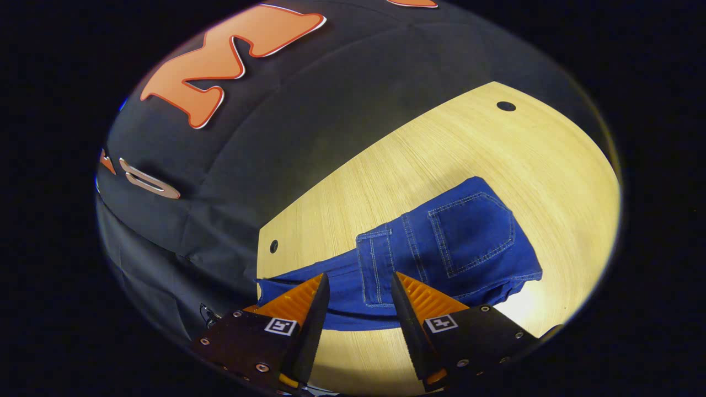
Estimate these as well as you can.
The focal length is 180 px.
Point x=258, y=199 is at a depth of 542mm.
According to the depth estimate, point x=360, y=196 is 454mm from the camera.
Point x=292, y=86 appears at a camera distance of 257mm.
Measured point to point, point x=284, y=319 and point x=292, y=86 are 386mm apart.
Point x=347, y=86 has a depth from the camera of 294mm.
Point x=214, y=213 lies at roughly 526mm from the camera.
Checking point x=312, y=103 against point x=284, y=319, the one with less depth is point x=284, y=319.
